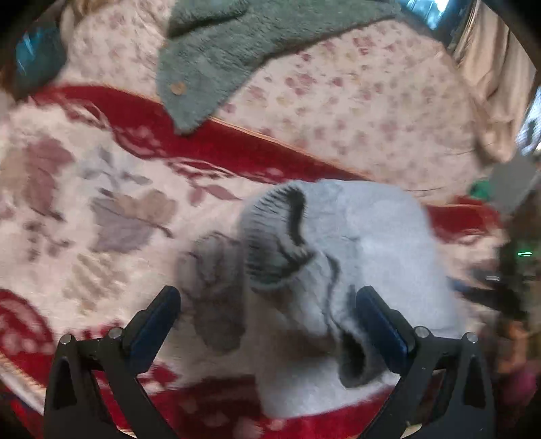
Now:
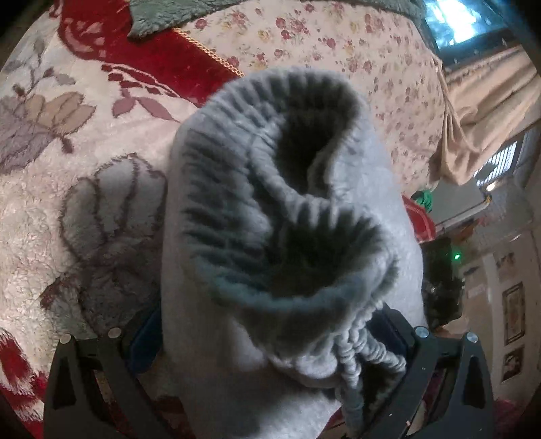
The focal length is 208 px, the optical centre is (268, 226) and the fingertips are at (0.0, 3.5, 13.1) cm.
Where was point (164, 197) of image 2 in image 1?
[242, 256]
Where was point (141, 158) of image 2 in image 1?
[222, 234]
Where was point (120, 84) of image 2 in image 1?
[186, 176]
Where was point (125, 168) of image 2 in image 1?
[212, 242]
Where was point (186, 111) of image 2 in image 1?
[244, 188]
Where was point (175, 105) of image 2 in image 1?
[234, 185]
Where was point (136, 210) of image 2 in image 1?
[225, 267]
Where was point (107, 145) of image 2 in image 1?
[195, 228]
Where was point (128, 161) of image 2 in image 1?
[213, 238]
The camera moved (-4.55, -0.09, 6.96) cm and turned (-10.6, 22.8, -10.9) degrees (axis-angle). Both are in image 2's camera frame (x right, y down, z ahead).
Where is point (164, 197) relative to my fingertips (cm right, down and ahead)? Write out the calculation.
In image 1: (242, 256)
Lens distortion: too large to triangulate
Depth ≈ 12.8 cm
Right of the camera ≈ -7.1 cm
Down from the camera ≈ -2.0 cm
From the fingertips = (right, down, depth) - fingertips = (-7.1, -2.0, 12.8) - (0.0, 3.5, 13.1) = (-7.1, -5.5, -0.3) cm
Is that point where the fingertips would close? no
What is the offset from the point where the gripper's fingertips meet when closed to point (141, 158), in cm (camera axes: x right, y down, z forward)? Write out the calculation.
In image 1: (222, 234)
Lens distortion: too large to triangulate
Depth ≈ 13.0 cm
Right of the camera ≈ -9.5 cm
Down from the camera ≈ -5.2 cm
From the fingertips = (right, down, depth) - fingertips = (-9.5, -5.2, 13.0) - (0.0, 3.5, 13.1) = (-9.5, -8.7, -0.1) cm
Is that point where the fingertips would close? no
